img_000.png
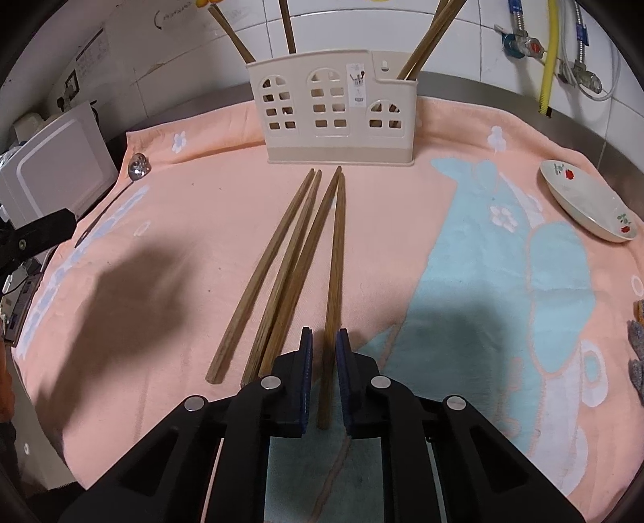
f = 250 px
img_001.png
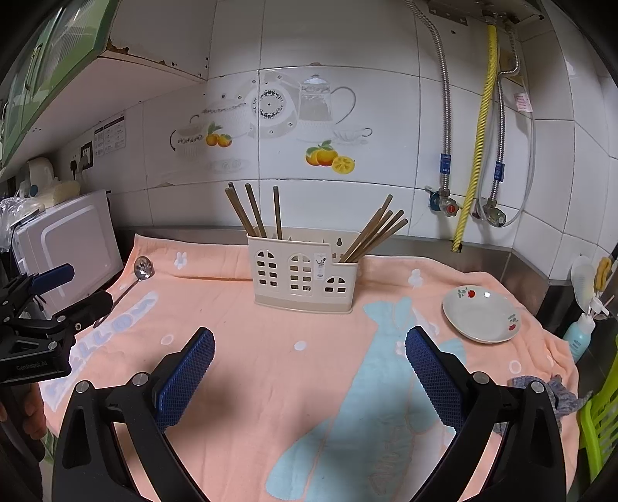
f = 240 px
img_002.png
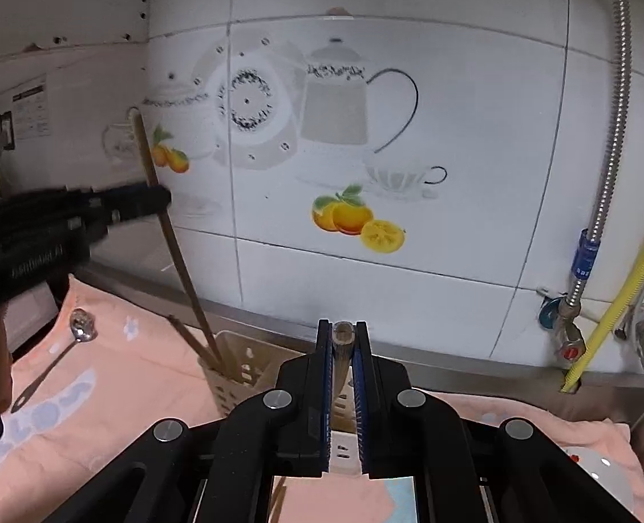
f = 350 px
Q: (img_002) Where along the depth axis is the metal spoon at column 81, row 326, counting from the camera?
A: I'd say 20.6 in.
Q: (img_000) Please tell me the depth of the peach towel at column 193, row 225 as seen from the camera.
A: The depth is 8.9 in.
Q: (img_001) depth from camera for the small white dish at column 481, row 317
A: 15.3 in or so.
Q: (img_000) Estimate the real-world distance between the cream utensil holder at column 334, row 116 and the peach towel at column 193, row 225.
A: Around 7.5 in.
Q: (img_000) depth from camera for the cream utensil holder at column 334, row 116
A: Roughly 9.2 in from the viewpoint.
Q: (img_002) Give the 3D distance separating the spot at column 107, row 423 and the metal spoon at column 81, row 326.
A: Roughly 8.5 in in a straight line.
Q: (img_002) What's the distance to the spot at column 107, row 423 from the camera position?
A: Around 15.6 in.
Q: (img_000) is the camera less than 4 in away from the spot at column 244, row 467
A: yes
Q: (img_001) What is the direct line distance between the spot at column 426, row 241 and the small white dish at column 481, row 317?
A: Estimated: 8.1 in.
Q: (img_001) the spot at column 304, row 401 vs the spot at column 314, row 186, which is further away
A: The spot at column 314, row 186 is the farther one.
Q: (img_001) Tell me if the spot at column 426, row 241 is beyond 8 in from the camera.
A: yes
